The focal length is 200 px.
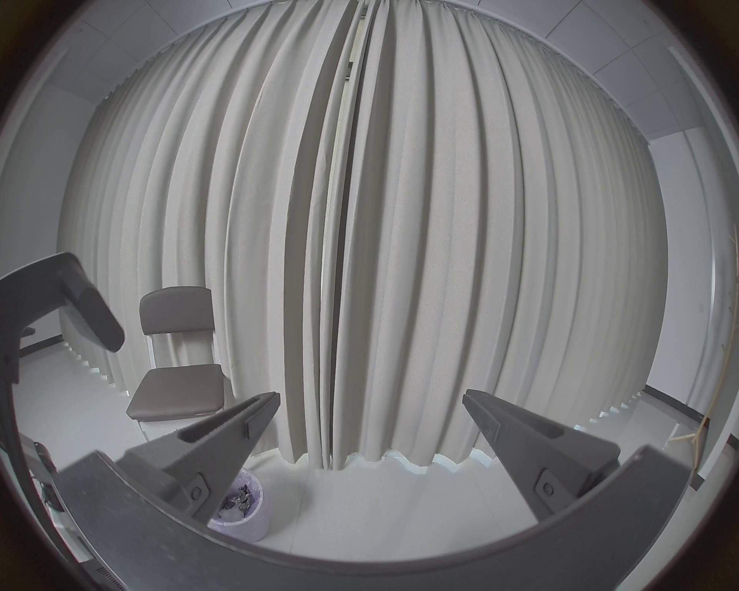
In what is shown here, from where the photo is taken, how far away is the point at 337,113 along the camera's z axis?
1.820 ft

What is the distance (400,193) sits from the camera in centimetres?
62.2

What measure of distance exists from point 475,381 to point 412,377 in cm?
25.6

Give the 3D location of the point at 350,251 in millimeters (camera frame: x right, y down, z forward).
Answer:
(-56, -134, 591)

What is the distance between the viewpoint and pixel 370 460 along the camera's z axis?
0.78m

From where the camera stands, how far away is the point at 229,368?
25.76 inches

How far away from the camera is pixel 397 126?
61.3 cm

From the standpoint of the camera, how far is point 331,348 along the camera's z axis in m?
0.65

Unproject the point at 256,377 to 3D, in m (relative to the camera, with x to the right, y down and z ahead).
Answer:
(-0.462, 0.336, 0.721)

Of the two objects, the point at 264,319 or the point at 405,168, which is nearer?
the point at 405,168

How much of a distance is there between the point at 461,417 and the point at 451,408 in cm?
7.8

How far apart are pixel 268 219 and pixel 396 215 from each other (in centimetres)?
46.1

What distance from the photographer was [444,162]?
0.61 meters

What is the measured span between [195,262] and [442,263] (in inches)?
41.96

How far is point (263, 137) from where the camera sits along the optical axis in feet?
1.89

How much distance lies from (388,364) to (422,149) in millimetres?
791

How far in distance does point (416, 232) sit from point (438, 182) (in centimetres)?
21.2

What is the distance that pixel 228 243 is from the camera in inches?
23.44

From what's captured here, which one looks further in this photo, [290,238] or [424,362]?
[424,362]

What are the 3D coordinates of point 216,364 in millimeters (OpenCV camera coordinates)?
(-720, 323, 772)

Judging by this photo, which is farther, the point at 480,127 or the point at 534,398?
the point at 534,398
